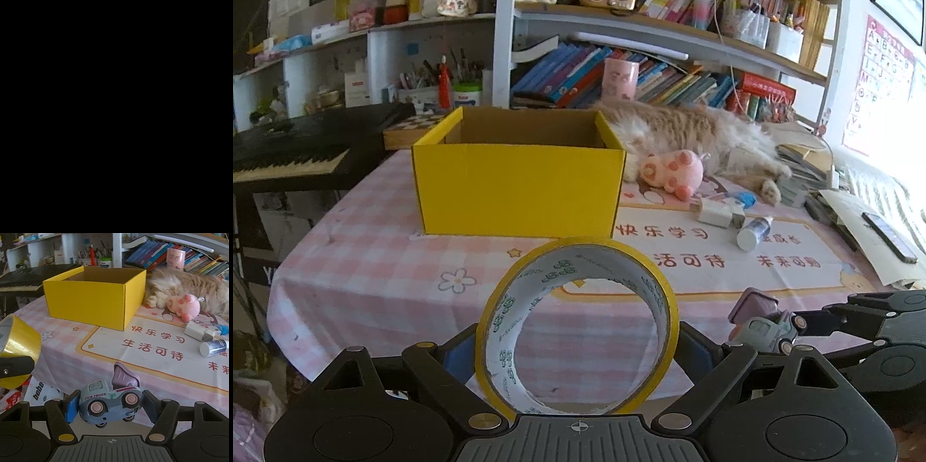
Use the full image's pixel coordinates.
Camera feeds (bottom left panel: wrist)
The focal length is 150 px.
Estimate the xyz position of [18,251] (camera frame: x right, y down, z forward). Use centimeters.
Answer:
(-93.4, -96.5, 106.7)

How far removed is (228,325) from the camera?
41.8 cm

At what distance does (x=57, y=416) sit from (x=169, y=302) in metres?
0.454

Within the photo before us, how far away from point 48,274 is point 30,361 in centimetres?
83.5

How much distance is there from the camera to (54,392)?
866 mm

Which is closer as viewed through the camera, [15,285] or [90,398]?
[90,398]

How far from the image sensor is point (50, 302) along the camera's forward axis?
39.1 centimetres

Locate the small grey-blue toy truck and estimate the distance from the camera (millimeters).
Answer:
[109, 402], 109 millimeters

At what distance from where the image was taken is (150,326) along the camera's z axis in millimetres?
383

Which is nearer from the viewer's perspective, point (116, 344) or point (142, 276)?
point (116, 344)

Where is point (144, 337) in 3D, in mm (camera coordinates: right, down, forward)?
(69, -23, 345)

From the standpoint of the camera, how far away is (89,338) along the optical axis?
0.339 meters

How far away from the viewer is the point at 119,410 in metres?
0.109

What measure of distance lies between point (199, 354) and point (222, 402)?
0.126m

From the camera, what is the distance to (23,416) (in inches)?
2.46

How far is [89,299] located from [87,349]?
11.7 cm

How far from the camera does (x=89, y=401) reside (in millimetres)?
108

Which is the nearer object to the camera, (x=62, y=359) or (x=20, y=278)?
(x=62, y=359)
